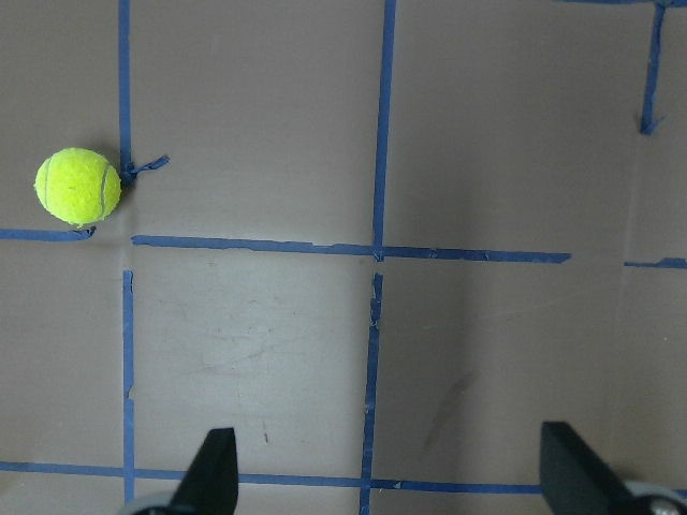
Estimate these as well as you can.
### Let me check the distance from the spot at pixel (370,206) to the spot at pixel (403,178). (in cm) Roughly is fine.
roughly 4 cm

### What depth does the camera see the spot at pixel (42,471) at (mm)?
roughly 505 mm

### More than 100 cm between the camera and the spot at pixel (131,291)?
no

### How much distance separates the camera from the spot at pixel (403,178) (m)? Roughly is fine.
roughly 0.47 m

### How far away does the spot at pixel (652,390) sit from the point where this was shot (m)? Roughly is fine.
roughly 0.49 m

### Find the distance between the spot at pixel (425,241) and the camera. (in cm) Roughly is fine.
roughly 47 cm

